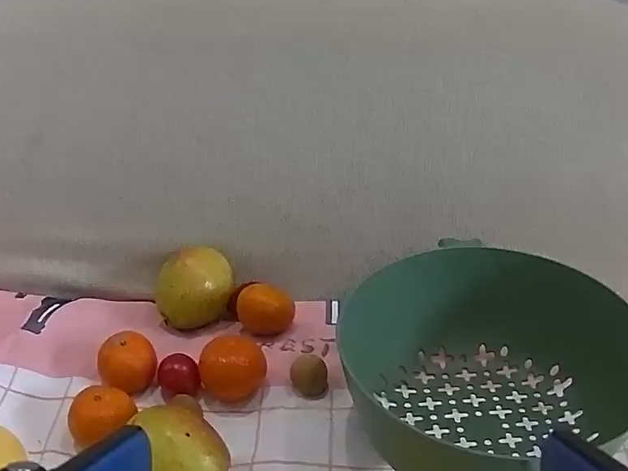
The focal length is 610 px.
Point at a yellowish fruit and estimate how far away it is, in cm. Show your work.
Location: (193, 286)
Opposite edges: (194, 247), (194, 328)
Apparent size = 328 - 247 = 81 px
True size ≈ 6.2 cm
Depth = focal length * true size / apparent size = 610 * 6.2 / 81 = 46.7 cm
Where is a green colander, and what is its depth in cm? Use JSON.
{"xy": [471, 349], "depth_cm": 42.4}
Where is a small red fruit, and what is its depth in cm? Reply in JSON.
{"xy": [179, 371], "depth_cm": 38.7}
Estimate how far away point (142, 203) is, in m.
0.474
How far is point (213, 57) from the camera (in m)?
0.449
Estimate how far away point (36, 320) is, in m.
0.429
